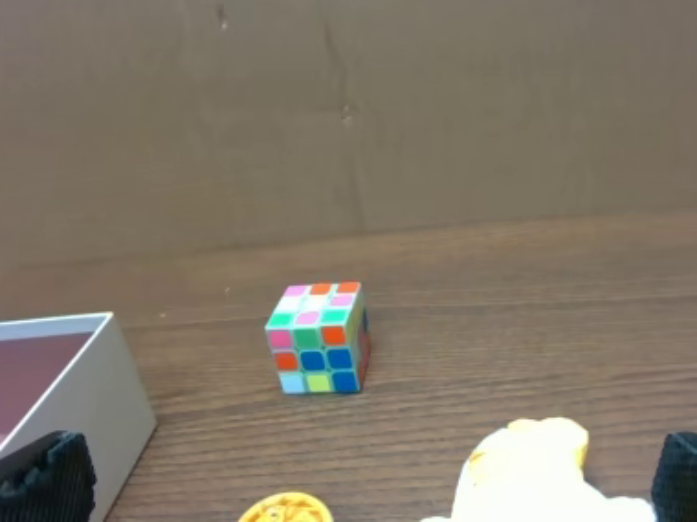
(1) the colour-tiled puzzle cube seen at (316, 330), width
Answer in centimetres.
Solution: About 6.8 cm.
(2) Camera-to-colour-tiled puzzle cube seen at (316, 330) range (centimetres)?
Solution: It's about 38.6 cm away.
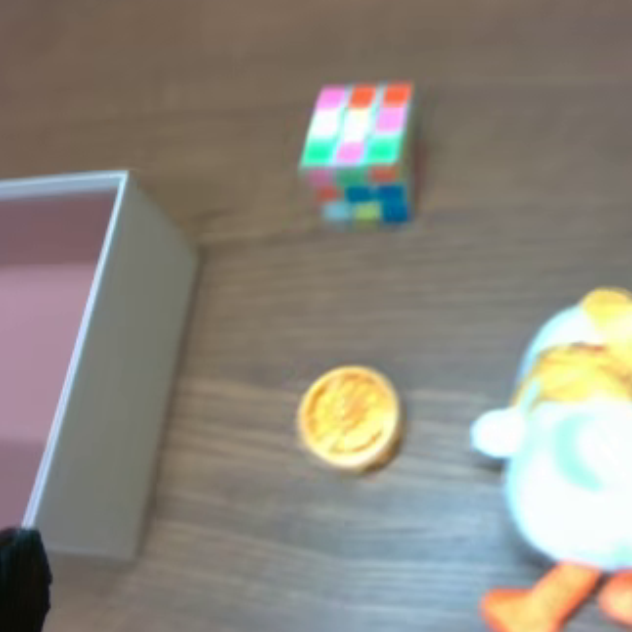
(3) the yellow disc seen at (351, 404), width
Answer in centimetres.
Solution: About 5.3 cm.
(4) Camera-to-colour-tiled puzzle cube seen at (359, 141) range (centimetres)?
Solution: It's about 35.3 cm away.
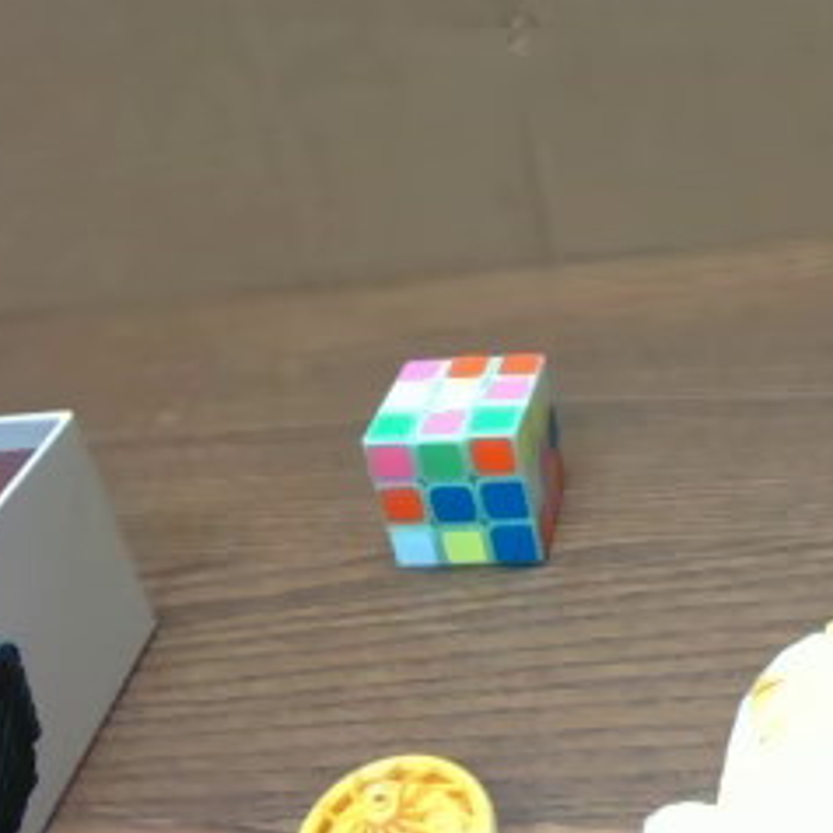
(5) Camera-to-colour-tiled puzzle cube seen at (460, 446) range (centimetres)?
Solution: It's about 38.6 cm away.
